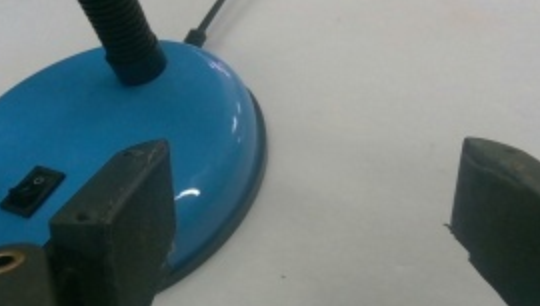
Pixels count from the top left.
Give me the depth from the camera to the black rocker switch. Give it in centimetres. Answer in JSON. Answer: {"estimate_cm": 16.6}
